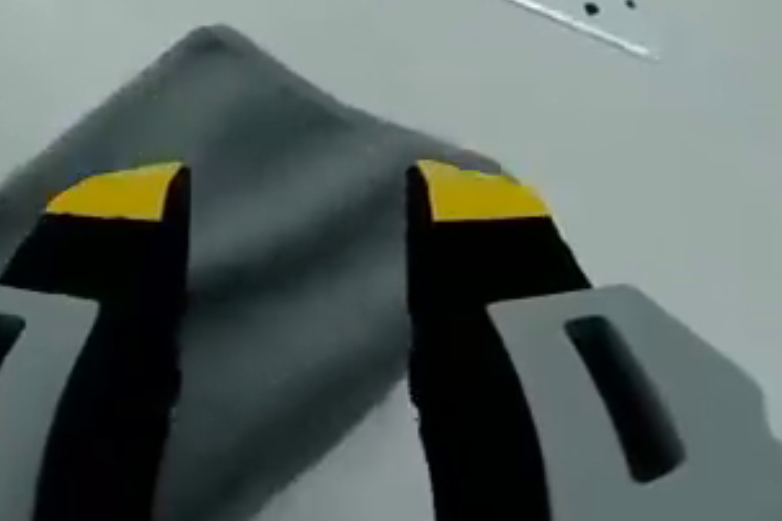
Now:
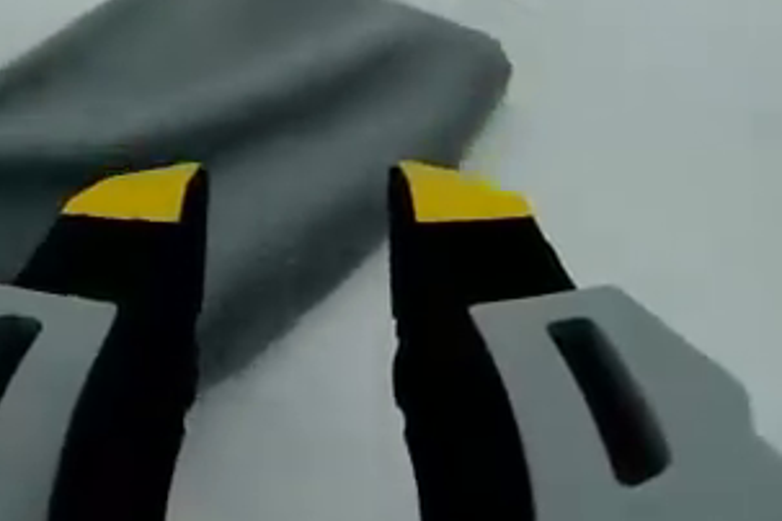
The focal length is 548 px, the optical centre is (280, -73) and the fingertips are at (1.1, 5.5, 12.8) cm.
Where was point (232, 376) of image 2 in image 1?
out of view
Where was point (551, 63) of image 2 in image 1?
[565, 156]
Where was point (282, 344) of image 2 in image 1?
[288, 494]
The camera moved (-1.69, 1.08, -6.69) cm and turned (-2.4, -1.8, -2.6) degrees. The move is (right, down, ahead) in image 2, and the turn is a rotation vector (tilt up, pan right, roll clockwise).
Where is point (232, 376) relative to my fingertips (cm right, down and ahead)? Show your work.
Match in image 1: out of view, so can't triangulate
Estimated depth: about 17.9 cm
Right of the camera: about -2.1 cm
Down from the camera: about 19.8 cm
Offset = (right, down, depth) - fingertips = (-2.1, 19.8, 17.9) - (1.1, 5.5, 12.8) = (-3.2, 14.3, 5.1) cm
Would closing now pinch that exact spot? no
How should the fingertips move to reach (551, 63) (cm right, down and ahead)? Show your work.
Match in image 1: (565, 156)
Lens distortion: too large to triangulate
Estimated depth: about 32.0 cm
Right of the camera: about 17.7 cm
Down from the camera: about 8.9 cm
Offset = (right, down, depth) - fingertips = (17.7, 8.9, 32.0) - (1.1, 5.5, 12.8) = (16.6, 3.4, 19.2) cm
Would closing now pinch that exact spot? no
